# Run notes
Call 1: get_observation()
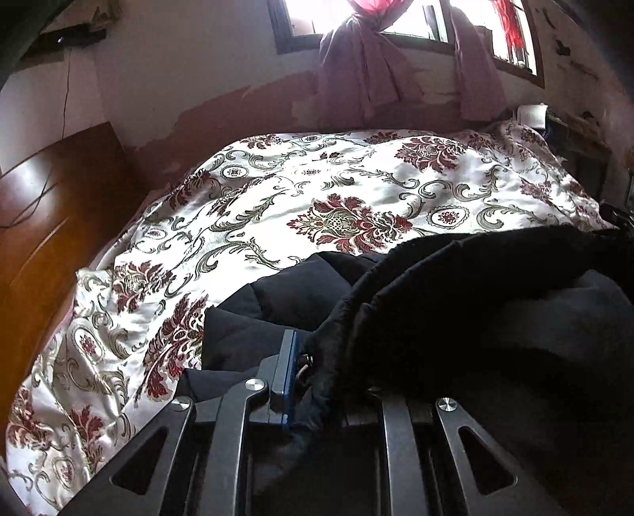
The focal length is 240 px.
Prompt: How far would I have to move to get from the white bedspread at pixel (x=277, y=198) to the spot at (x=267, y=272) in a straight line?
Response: approx. 7.1 in

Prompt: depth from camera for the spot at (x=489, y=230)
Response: approx. 12.0 in

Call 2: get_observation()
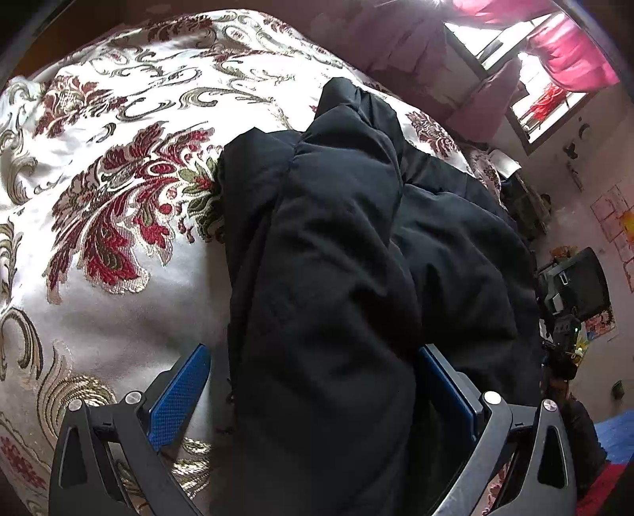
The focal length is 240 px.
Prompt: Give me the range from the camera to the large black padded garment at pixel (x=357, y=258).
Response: approx. 3.5 in

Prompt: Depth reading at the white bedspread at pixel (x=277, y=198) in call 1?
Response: approx. 16.7 in

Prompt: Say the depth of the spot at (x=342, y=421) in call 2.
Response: approx. 2.8 in

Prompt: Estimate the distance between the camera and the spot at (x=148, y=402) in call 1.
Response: approx. 6.8 in

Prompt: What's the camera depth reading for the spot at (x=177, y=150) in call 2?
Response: approx. 5.2 in

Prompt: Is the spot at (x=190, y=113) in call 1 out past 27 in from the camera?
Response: yes

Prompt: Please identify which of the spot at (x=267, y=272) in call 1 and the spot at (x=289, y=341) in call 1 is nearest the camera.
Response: the spot at (x=289, y=341) in call 1

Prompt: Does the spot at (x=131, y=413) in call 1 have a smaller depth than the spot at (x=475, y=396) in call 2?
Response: no

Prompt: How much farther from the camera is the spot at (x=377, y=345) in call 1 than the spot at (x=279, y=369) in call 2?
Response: 1.0 in

